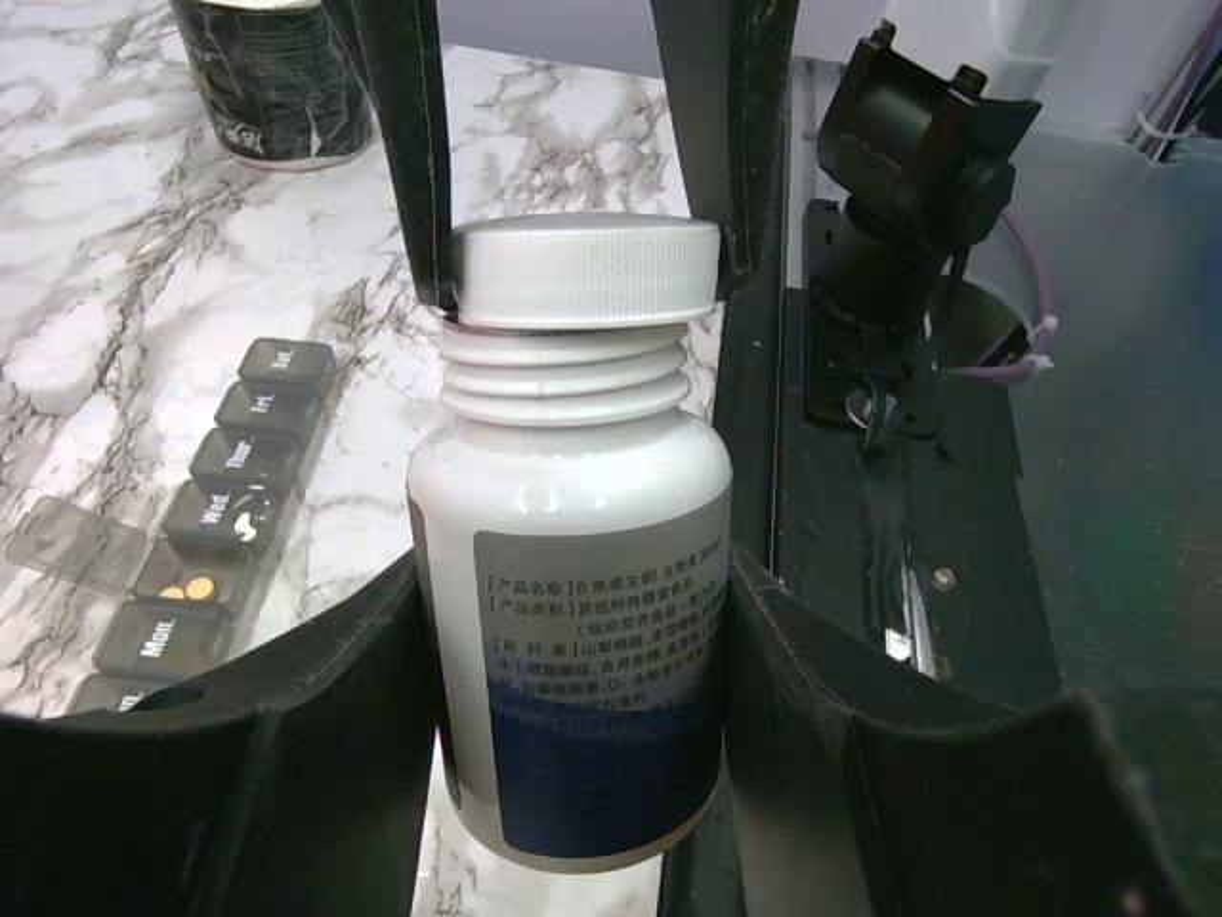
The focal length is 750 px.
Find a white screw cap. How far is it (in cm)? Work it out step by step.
Pixel: (548, 272)
Opposite edges: (457, 271), (716, 271)
Span in pixels = 716 - 457 = 259 px
True span ≈ 3.4 cm
Distance = focal length · true span / span in pixels = 750 · 3.4 / 259 = 9.8 cm
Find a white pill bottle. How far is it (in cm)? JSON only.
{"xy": [569, 501], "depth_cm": 9.6}
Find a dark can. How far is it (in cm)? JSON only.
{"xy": [273, 71], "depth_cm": 43.0}
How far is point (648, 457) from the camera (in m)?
0.10
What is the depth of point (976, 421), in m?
0.40
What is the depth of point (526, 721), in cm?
10.6
